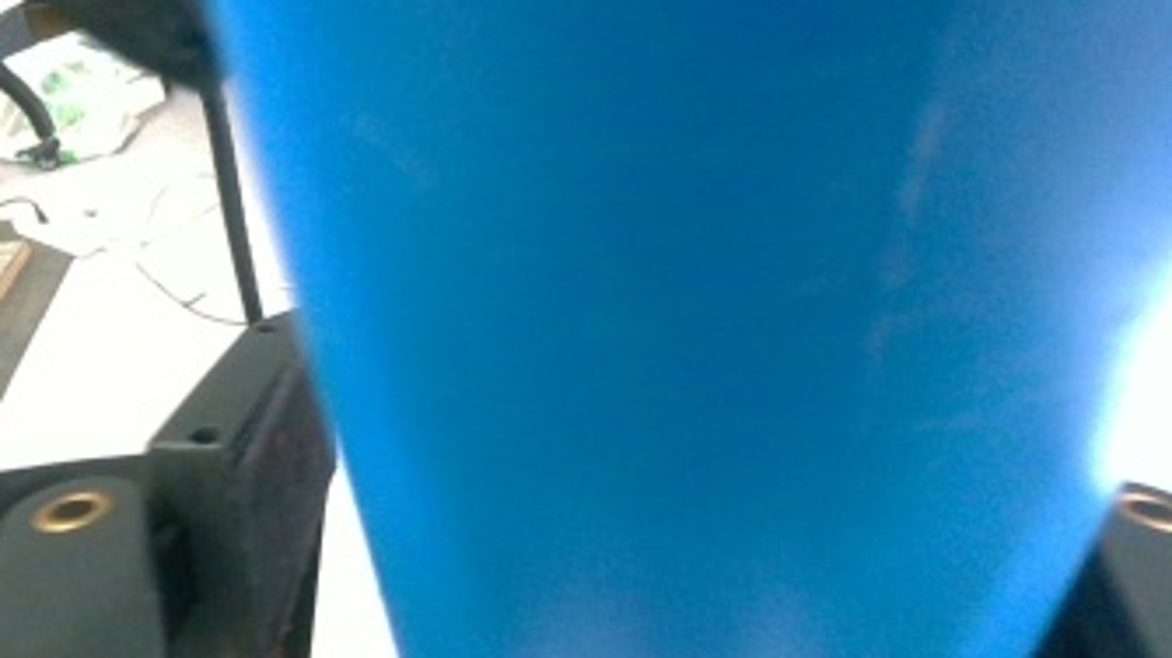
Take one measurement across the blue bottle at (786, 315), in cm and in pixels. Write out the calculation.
Physical size ≈ 5.0 cm
Edges: (302, 315), (1138, 315)
Apparent size = 1138 − 302 = 836 px
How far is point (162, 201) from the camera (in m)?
2.150
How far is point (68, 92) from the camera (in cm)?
265.7
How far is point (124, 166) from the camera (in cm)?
236.7
